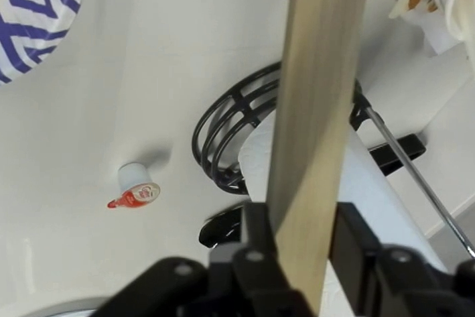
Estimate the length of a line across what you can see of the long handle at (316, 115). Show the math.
Real size ≈ 2.1 cm
Edge pixels: (277, 110), (347, 120)
Size in pixels = √((347 - 277)² + (120 - 110)²) = 71 px
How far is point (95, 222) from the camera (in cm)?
53.1
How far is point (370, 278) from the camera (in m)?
0.11
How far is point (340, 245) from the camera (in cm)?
12.5
